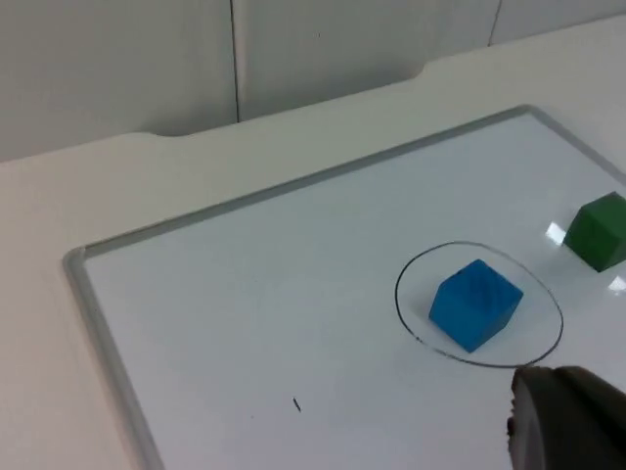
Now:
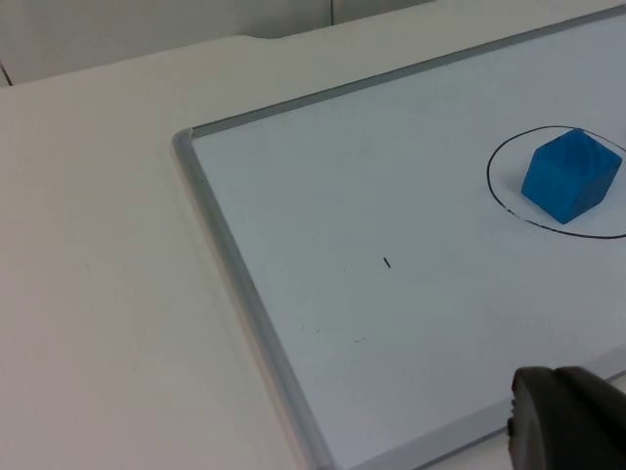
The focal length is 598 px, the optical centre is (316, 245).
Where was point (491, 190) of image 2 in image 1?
[400, 315]
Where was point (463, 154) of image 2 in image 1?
[371, 273]
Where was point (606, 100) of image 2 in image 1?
[505, 212]
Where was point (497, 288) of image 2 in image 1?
[408, 432]
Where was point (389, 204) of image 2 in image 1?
[298, 334]
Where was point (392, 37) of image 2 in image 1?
[299, 139]
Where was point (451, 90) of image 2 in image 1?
[357, 200]
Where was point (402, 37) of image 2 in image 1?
[308, 139]
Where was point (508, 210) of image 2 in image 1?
[416, 337]
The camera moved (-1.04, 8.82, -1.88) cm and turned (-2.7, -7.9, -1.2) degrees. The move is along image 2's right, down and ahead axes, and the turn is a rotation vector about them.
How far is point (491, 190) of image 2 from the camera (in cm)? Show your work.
Match in image 1: (400, 315)
Lens distortion: small
With the camera's turn undone = (400, 315) rotated by (2.7, 7.9, 1.2) degrees = (484, 291)
Disparity in y = 291 − 190 = 101 px
Pixels from centre = 291 − 245 = 46 px
Depth = (focal length × move down − pixels from centre × move ahead) ÷ disparity = (598 × 8.82 − 46 × (-1.88)) ÷ 101 = (5274.36 − (-86.48)) ÷ 101 = 5360.84 ÷ 101 = 53.1 cm
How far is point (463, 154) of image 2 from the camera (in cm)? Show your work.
Match in image 1: (371, 273)
Lens distortion: small
With the camera's turn undone = (371, 273) rotated by (2.7, 7.9, 1.2) degrees = (455, 247)
Disparity in y = 247 − 154 = 93 px
Pixels from centre = 247 − 245 = 2 px
Depth = (focal length × move down − pixels from centre × move ahead) ÷ disparity = (598 × 8.82 − 2 × (-1.88)) ÷ 93 = (5274.36 − (-3.76)) ÷ 93 = 5278.12 ÷ 93 = 56.8 cm
